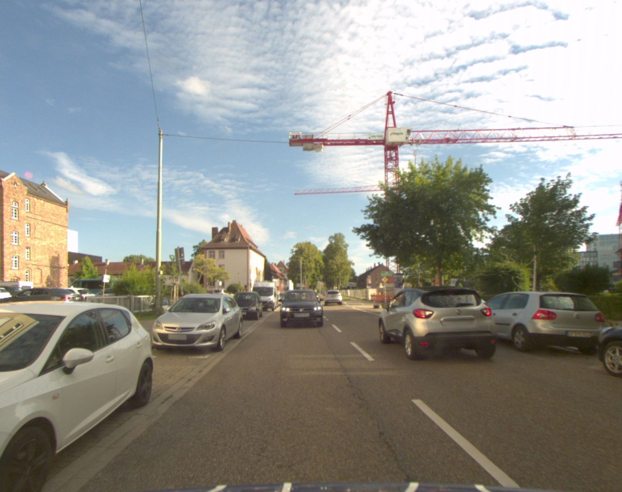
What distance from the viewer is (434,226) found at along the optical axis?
26784 mm

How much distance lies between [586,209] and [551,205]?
1.86m

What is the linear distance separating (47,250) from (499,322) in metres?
73.7

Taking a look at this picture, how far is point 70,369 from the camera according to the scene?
131 inches

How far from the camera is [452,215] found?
83.4 ft

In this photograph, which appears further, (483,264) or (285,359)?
(483,264)

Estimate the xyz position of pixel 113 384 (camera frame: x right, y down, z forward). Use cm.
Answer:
(-218, 152, 380)

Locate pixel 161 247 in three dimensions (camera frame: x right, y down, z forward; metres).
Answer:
(-8.25, 0.15, 20.18)

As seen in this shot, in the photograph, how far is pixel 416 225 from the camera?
1061 inches

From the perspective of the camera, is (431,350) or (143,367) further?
(431,350)

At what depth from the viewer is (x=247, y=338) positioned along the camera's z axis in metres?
13.0

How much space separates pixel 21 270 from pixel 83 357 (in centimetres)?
6703

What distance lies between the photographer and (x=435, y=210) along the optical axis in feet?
83.5

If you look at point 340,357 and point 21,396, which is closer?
point 21,396

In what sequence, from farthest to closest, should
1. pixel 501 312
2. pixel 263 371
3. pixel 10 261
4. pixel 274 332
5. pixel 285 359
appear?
pixel 10 261 → pixel 274 332 → pixel 285 359 → pixel 263 371 → pixel 501 312

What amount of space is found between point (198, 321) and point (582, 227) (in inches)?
613

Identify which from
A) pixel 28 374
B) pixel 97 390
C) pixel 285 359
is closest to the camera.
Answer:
pixel 28 374

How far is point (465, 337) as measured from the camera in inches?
254

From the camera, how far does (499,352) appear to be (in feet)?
21.0

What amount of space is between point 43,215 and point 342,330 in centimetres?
6702

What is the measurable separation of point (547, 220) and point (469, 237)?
1185cm

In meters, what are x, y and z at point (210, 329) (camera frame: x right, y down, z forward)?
(-2.51, 2.08, 8.92)

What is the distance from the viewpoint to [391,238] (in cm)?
2690
